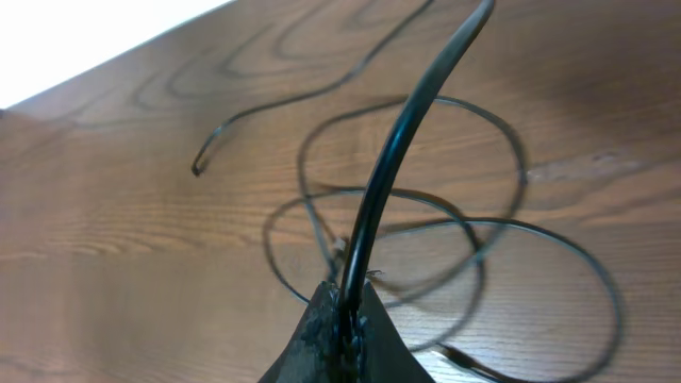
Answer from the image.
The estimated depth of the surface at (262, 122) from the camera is 435 mm.
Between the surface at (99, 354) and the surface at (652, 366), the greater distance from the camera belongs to the surface at (99, 354).
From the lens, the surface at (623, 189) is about 260 mm away.
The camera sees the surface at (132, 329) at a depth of 491 mm.
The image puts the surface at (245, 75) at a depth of 461 mm.
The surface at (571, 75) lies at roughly 287 mm from the camera.
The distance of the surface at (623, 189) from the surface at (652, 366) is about 125 mm.
